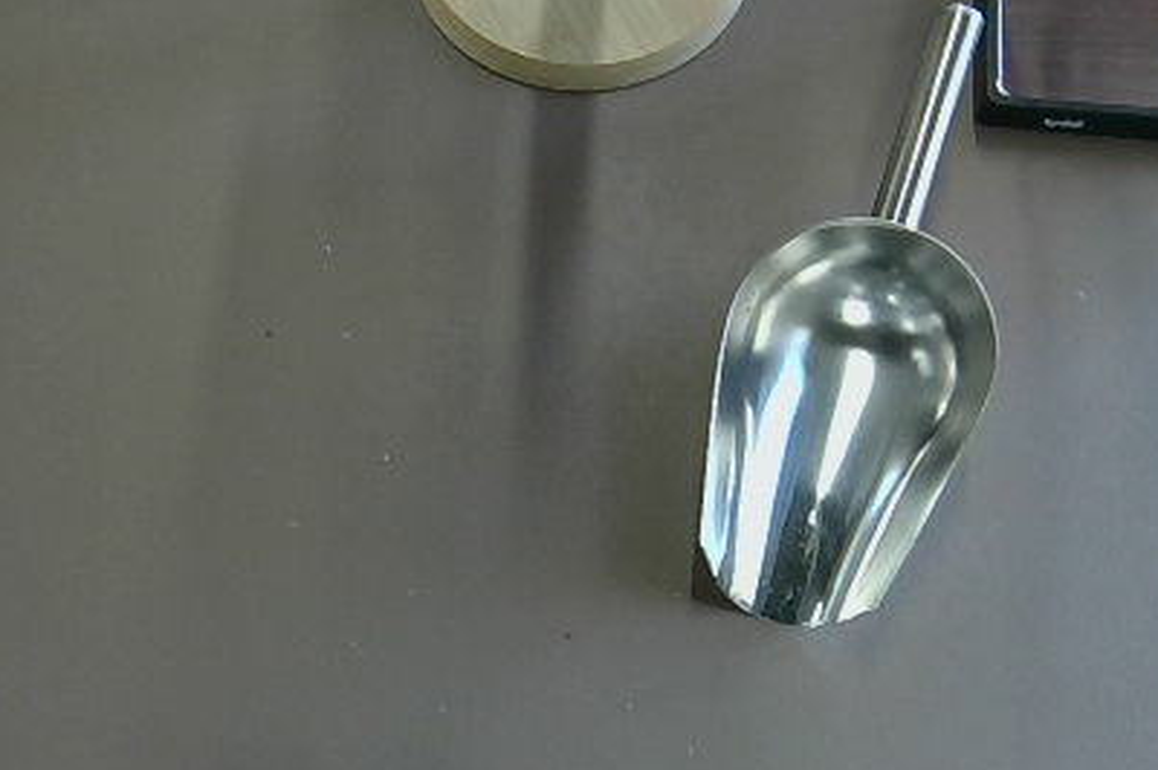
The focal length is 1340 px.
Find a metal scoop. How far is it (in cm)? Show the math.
Pixel: (852, 418)
Endpoints: (769, 618), (974, 5)
Apparent size = sqrt((974 - 769)**2 + (618 - 5)**2) = 646 px
Real size ~ 24.8 cm
Depth = focal length * real size / apparent size = 1340 * 24.8 / 646 = 51.4 cm
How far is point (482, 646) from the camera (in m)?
0.494
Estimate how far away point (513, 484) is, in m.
0.513
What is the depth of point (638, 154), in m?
0.557
